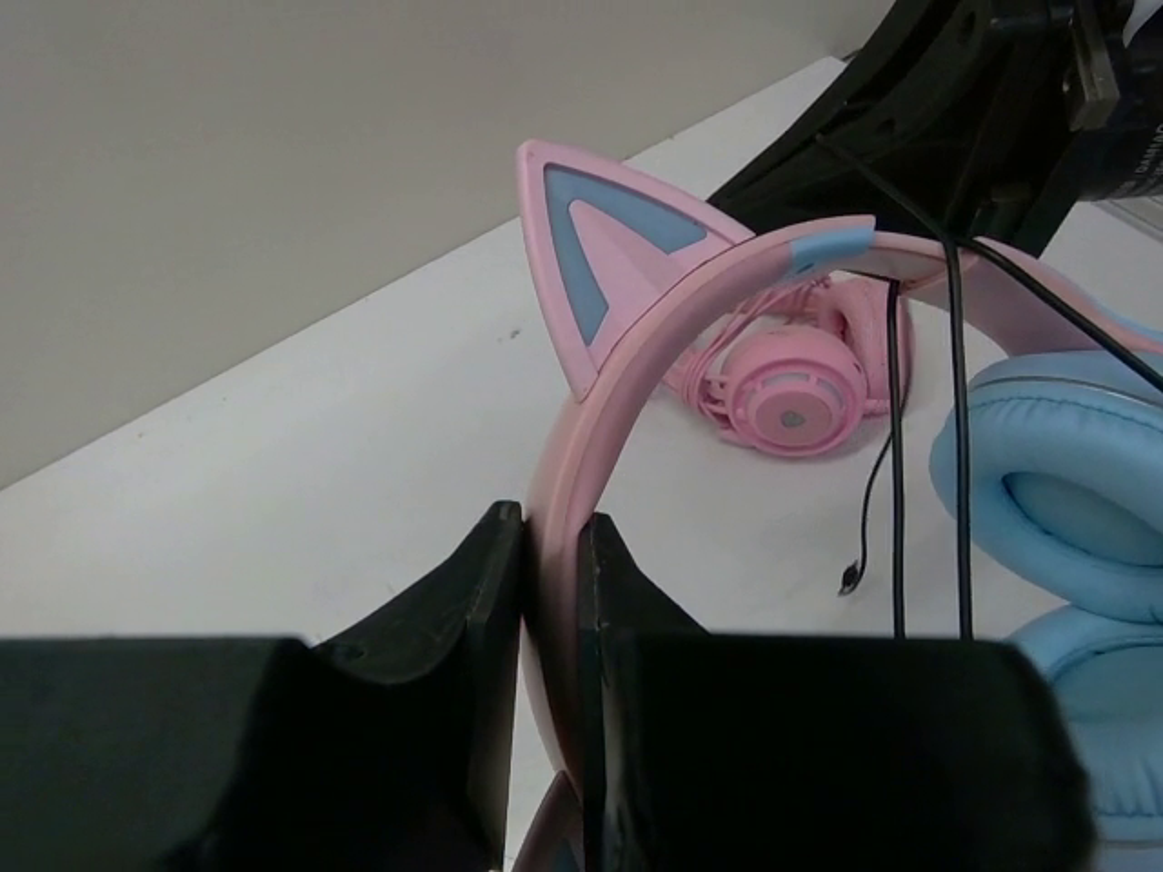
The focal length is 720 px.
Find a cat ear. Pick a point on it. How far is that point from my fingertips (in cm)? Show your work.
Where the fingertips would meet: pixel (552, 522), depth ≈ 14.9 cm
Cat ear: pixel (615, 235), depth ≈ 14.0 cm
Ahead = object depth − fingertip depth = 14.0 − 14.9 = -0.9 cm
Right of the fingertips ≈ 1.3 cm
Down from the fingertips ≈ -5.7 cm
Total distance = √(ahead² + right² + down²) = √((-0.9)² + 1.3² + (-5.7)²) = 5.9 cm
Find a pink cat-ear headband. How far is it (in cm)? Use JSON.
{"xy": [636, 262], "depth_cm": 14.0}
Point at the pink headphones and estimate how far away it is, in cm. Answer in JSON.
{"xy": [793, 389], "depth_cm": 49.7}
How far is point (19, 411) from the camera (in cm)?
62.5
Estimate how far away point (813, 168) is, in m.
0.220
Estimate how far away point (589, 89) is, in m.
0.705
